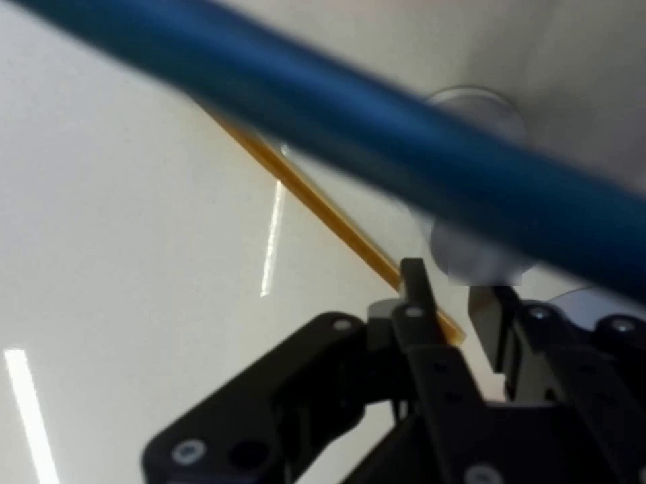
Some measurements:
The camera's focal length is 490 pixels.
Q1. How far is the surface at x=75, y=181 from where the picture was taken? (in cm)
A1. 17.3 centimetres

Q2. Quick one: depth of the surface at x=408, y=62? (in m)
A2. 0.154 metres

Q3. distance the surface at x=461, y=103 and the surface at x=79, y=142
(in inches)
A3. 4.9 inches

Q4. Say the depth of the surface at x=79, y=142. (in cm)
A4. 16.5 centimetres

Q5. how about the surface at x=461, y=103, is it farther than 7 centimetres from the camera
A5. Yes

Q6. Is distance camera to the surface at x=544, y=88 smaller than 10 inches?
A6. Yes

